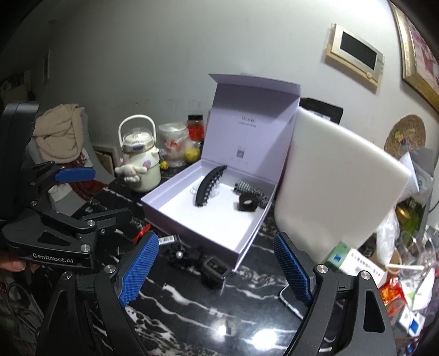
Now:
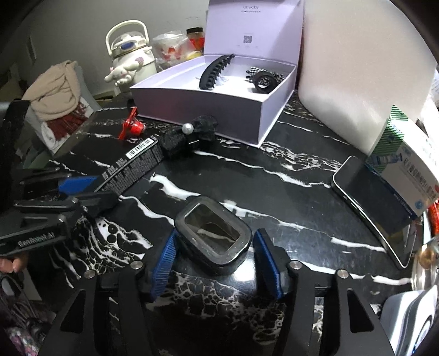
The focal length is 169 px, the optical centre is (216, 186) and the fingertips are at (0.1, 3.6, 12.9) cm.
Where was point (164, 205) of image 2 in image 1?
[174, 306]
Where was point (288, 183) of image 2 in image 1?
[250, 298]
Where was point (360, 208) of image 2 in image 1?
[296, 311]
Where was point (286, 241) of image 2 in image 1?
[244, 330]
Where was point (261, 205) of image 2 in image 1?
[232, 311]
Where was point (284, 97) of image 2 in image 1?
[260, 223]
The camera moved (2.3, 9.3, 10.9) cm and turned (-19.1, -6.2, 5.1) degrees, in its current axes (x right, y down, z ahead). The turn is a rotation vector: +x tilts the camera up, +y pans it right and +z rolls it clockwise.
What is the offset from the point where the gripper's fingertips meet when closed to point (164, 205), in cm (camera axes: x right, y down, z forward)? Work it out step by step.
Match in image 1: (174, 306)
Lens distortion: too large to triangulate
Estimated depth ≈ 15.2 cm
Right of the camera ≈ -4.9 cm
Down from the camera ≈ 1.7 cm
From the fingertips = (right, down, depth) − fingertips = (-4.9, 1.7, 15.2) − (0.1, 3.6, 12.9) = (-5.0, -1.9, 2.3) cm
Between the fingers? no
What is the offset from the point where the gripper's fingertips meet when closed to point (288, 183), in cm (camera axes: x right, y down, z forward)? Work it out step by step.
Match in image 1: (250, 298)
Lens distortion: too large to triangulate
Estimated depth ≈ 15.5 cm
Right of the camera ≈ 7.1 cm
Down from the camera ≈ -0.3 cm
From the fingertips = (right, down, depth) − fingertips = (7.1, -0.3, 15.5) − (0.1, 3.6, 12.9) = (7.0, -3.9, 2.6) cm
Between the fingers? no
